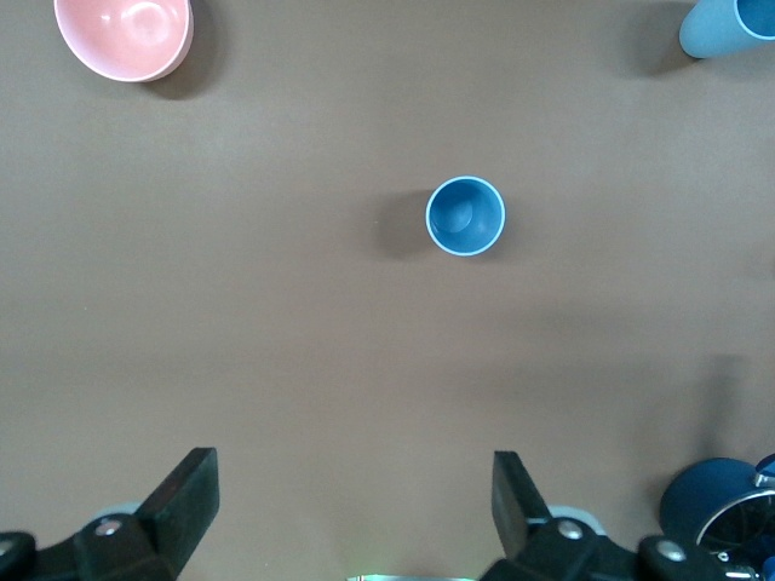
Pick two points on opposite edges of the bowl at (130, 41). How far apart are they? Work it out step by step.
Physical size ≈ 12.6 cm
Opposite edges: (65, 41), (190, 41)
Size in pixels = 190 - 65 = 125 px
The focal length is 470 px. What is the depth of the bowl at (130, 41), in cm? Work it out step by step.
Distance = focal length * physical size / size in pixels = 470 * 12.6 / 125 = 47.4 cm
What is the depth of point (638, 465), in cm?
64.1
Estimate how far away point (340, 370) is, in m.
0.612
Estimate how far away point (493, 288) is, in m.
0.587
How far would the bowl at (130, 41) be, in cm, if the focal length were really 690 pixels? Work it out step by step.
Distance = focal length * physical size / size in pixels = 690 * 12.6 / 125 = 69.6 cm
